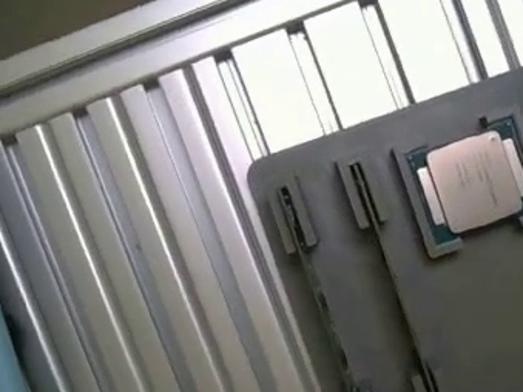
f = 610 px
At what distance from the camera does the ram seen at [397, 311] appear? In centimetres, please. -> 30.1
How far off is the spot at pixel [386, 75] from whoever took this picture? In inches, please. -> 12.5
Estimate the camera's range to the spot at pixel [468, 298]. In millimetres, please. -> 297
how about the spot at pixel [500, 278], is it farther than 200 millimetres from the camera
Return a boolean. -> true
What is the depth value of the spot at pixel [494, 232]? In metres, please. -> 0.297
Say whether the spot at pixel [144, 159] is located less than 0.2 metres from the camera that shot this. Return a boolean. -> false
